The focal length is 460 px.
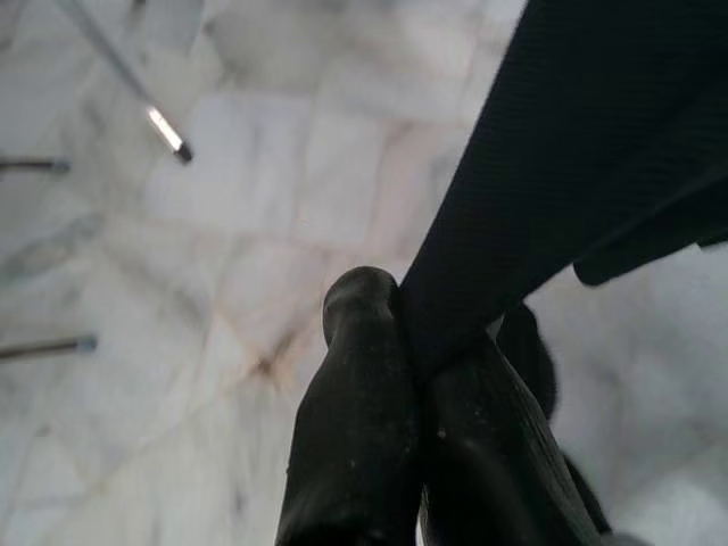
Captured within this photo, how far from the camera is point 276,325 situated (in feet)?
2.520

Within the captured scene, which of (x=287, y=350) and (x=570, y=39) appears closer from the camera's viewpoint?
(x=570, y=39)

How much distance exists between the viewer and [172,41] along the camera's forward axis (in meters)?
0.940

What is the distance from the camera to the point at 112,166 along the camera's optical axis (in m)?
0.898

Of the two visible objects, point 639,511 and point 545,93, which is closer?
point 545,93

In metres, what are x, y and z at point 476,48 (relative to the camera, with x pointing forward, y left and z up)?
(0.799, -0.190, 0.402)

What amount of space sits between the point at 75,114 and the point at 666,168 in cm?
115.3

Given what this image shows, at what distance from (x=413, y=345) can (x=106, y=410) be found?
36.15 inches

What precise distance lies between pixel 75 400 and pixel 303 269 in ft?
1.630

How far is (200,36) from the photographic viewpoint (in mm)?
925

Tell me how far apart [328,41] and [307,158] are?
240 mm

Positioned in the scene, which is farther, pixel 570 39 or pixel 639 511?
pixel 639 511

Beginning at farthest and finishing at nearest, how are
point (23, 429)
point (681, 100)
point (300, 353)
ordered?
point (23, 429) → point (300, 353) → point (681, 100)

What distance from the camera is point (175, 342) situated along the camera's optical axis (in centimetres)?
80.7

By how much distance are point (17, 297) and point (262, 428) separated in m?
0.589

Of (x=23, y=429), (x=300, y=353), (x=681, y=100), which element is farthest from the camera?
(x=23, y=429)

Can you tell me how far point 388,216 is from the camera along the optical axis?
2.522ft

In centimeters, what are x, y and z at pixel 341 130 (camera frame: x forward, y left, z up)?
(81.8, 4.7, 26.2)

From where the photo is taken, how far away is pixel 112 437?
0.806 metres

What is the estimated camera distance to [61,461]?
81.8cm

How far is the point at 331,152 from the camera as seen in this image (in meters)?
0.813

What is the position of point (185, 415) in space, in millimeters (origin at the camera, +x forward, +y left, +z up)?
(781, 314, -240)

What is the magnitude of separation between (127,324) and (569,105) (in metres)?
0.905
